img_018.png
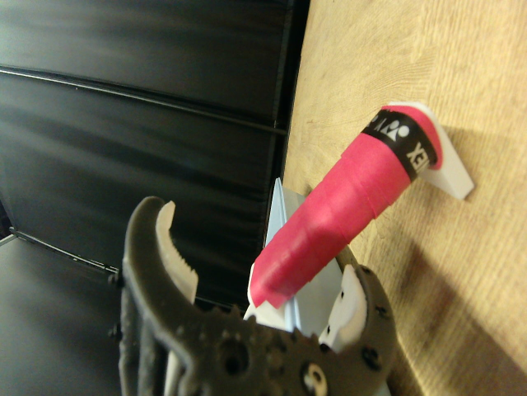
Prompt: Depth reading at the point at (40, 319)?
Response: 72.3 cm

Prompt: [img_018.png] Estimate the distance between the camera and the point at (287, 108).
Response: 62.5 cm

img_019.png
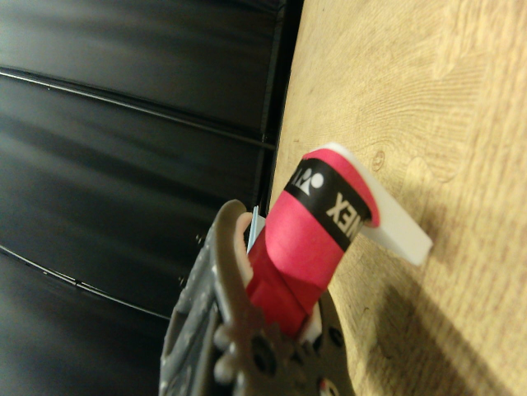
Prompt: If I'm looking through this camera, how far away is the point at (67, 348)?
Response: 66.4 cm

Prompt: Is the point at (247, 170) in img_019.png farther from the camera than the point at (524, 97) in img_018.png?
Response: yes

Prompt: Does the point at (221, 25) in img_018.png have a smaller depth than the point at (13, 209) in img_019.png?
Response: yes

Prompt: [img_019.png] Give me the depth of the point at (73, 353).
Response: 65.6 cm

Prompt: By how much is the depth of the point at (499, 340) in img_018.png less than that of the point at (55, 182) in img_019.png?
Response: 66.5 cm

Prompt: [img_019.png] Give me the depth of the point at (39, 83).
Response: 63.8 cm

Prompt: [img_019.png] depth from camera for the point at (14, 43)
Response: 62.1 cm

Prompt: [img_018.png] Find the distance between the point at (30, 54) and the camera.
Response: 69.3 cm

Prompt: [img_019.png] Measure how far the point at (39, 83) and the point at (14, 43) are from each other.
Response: 12.2 cm

